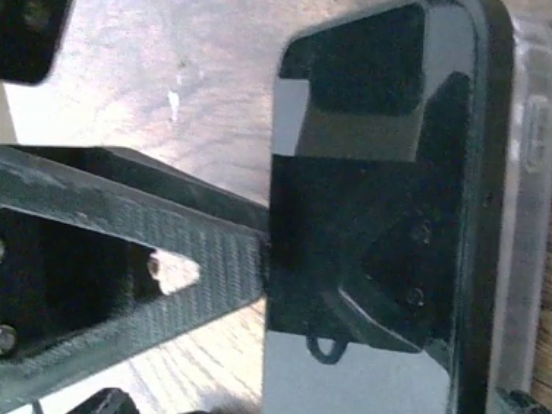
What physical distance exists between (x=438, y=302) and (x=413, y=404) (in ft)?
0.07

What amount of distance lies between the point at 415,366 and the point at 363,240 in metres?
0.03

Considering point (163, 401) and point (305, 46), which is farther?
point (163, 401)

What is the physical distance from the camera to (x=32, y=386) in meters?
0.14

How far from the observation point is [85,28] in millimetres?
419

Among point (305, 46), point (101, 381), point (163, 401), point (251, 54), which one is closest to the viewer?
point (305, 46)

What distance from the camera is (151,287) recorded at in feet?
0.61

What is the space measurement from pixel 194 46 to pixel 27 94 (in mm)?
447

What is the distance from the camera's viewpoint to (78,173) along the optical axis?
139mm

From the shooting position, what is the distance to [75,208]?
13.2 cm

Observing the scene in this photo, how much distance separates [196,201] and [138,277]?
1.31 inches

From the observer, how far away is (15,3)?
6.18 inches

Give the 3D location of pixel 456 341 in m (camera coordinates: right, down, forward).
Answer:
(0.029, 0.022, 0.091)

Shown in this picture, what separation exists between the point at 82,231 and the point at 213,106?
0.08 metres

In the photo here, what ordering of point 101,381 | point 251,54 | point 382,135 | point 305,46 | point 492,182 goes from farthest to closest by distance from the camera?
point 101,381
point 251,54
point 305,46
point 382,135
point 492,182

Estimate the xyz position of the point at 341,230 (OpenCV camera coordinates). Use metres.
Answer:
(0.014, 0.005, 0.119)

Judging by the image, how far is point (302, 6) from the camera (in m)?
0.17

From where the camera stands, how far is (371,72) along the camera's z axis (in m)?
0.11

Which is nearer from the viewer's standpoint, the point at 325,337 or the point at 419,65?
the point at 419,65

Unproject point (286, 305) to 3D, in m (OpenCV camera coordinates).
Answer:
(0.003, 0.023, 0.135)

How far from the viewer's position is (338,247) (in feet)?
0.39

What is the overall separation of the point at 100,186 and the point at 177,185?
1.45 inches

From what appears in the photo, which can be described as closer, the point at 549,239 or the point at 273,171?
the point at 549,239
